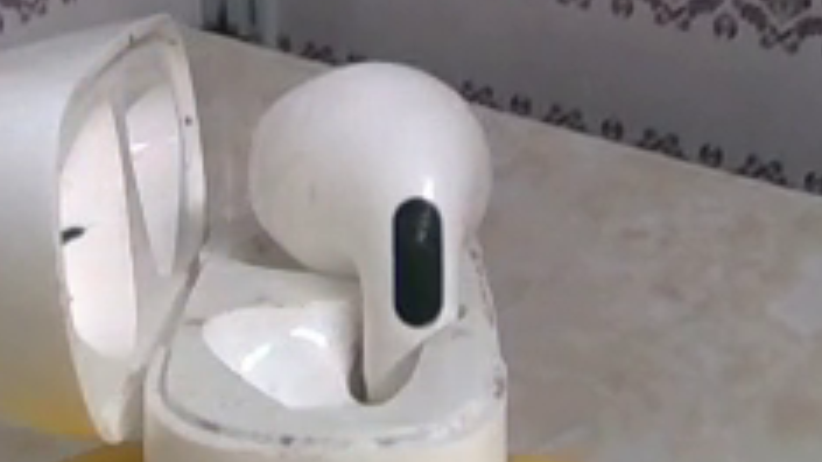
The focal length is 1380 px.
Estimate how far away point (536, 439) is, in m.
0.502
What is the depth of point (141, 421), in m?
0.078
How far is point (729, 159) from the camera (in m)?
0.762
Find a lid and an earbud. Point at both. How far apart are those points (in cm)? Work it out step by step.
Lid: pixel (40, 176), depth ≈ 7.0 cm
Earbud: pixel (365, 166), depth ≈ 8.4 cm
Gap in the image plane ≈ 1.7 cm
Depth gap = 8.4 - 7.0 = 1.4 cm
Straight-line distance = √(gap in the image plane² + depth gap²) = √(1.7² + 1.4²) = 2.2 cm
